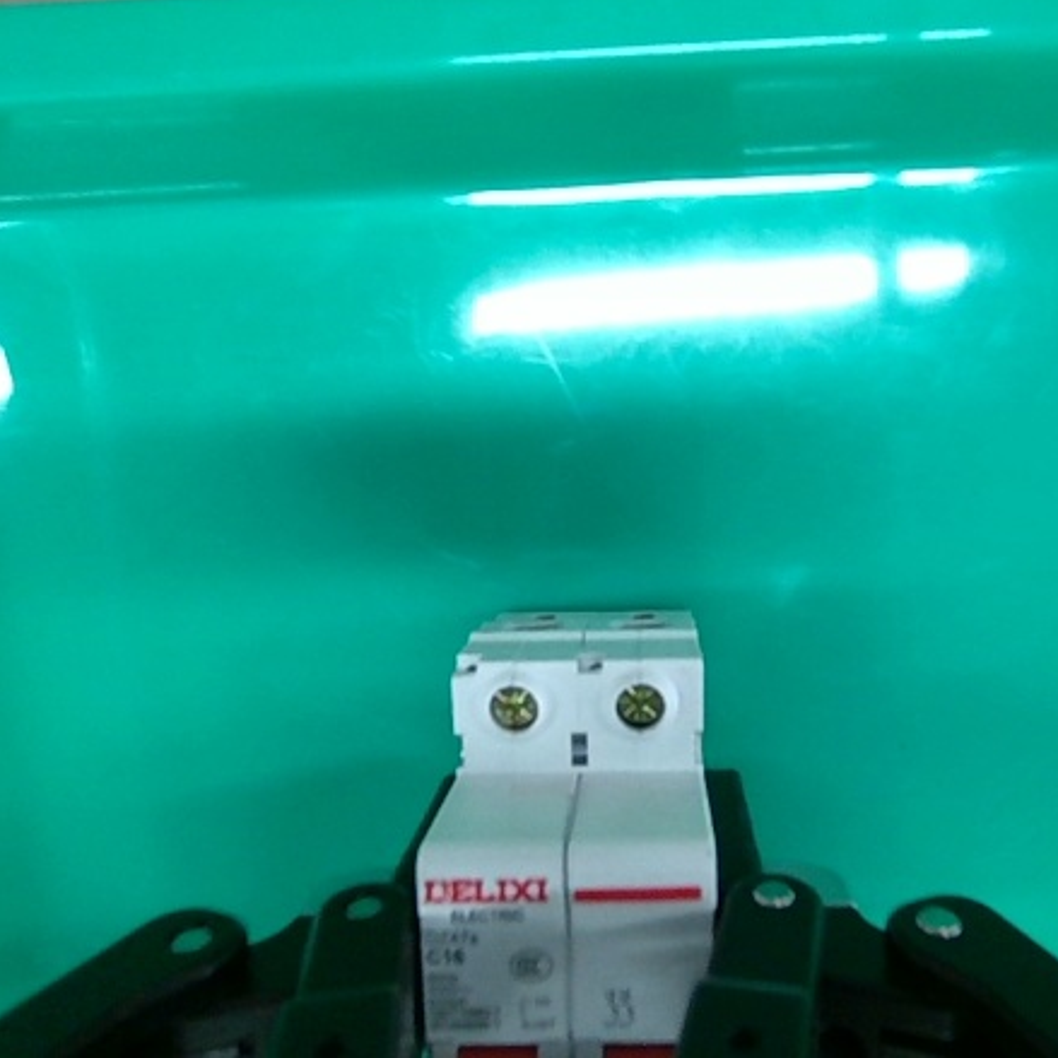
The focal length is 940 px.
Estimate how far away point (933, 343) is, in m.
0.169
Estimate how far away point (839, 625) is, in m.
0.175
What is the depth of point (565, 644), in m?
0.145
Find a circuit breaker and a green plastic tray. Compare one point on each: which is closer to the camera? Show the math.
Circuit breaker: at (567, 851), depth: about 11.7 cm
Green plastic tray: at (931, 324), depth: about 16.9 cm
Compare the depths: 11.7 < 16.9
Closer to the camera: circuit breaker
